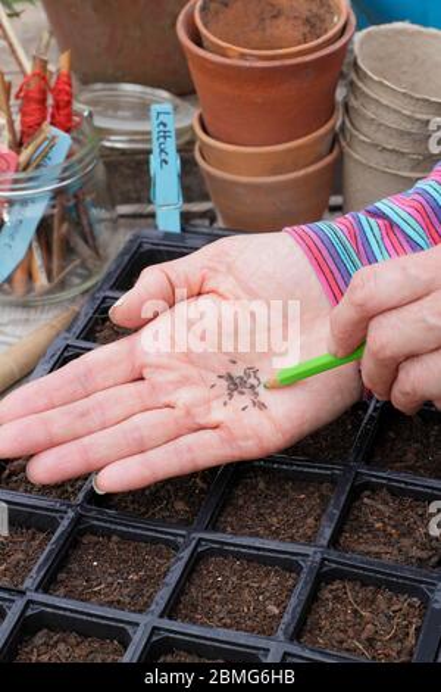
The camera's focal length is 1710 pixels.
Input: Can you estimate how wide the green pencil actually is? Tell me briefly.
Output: Maybe 0.007 m.
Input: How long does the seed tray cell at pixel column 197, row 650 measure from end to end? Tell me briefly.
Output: 0.051 m, roughly.
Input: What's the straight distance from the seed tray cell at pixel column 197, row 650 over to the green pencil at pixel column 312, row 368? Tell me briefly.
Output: They're about 0.140 m apart.
